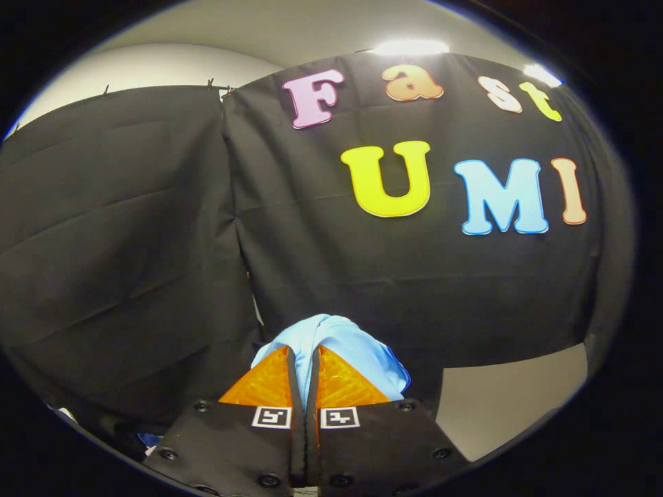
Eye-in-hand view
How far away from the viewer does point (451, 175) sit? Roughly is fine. It's roughly 704 millimetres from the lens.
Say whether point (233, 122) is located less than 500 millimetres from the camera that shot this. No
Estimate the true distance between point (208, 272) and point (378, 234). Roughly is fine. It comes to 673 millimetres.
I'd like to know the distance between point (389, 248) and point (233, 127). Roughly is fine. Roughly 907 millimetres in a straight line.
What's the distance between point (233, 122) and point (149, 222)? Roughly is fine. I get 632 millimetres.
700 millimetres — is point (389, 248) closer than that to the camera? No
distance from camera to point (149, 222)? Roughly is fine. About 577 millimetres.
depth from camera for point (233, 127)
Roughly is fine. I'd say 811 millimetres.
